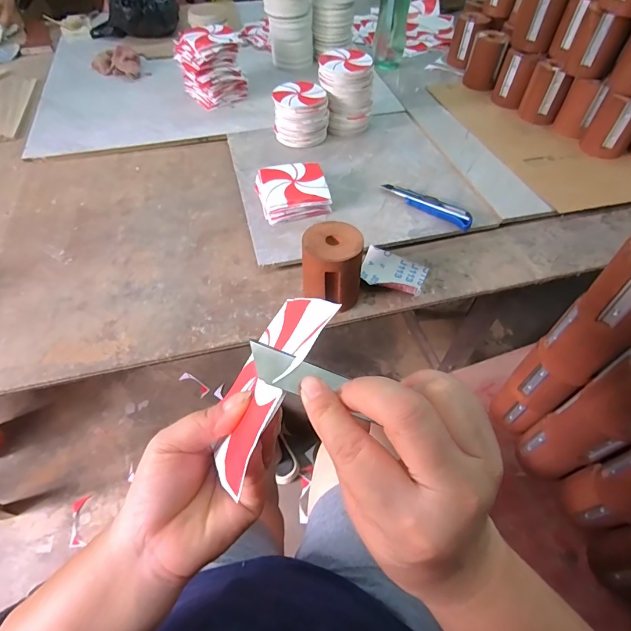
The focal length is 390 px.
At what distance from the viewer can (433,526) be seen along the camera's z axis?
14.1cm

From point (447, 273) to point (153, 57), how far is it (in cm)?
97.1

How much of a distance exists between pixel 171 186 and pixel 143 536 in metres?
0.66

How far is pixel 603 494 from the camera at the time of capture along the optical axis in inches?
20.62

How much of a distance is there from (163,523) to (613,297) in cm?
46.7

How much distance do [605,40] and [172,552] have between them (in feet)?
3.23

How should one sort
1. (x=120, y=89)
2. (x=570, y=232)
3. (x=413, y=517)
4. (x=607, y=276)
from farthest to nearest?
1. (x=120, y=89)
2. (x=570, y=232)
3. (x=607, y=276)
4. (x=413, y=517)

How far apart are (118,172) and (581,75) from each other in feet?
2.95

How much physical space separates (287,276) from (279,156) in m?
0.30

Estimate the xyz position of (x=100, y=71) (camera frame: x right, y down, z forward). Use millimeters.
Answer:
(-523, -595, 951)

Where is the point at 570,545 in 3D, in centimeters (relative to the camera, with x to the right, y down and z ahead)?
(37.2, 33.5, 57.1)

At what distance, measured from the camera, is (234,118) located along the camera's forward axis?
0.85 m

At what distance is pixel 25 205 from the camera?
685 millimetres

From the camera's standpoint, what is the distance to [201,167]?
2.492ft

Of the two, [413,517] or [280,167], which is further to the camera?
[280,167]

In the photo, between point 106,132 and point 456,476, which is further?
point 106,132

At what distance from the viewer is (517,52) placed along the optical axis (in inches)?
32.52

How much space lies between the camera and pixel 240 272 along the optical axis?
595 mm

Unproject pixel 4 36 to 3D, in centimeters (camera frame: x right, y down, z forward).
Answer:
(-86.8, -77.9, 108.9)

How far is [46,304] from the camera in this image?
54.9cm

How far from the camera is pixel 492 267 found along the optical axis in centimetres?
60.1

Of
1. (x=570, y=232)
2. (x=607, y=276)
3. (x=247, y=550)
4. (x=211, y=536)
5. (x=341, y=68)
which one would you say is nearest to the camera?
(x=211, y=536)
